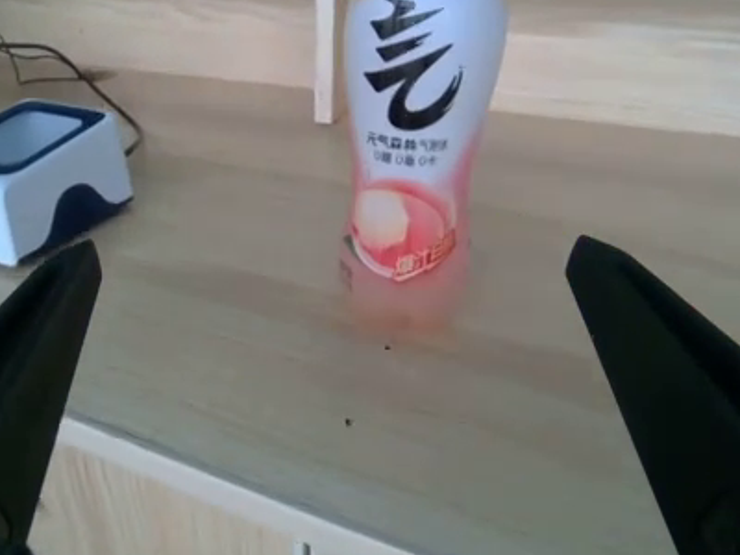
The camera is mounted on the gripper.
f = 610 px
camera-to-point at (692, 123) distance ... 57.7 cm
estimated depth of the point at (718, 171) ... 51.3 cm
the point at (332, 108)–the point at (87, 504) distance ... 42.1 cm
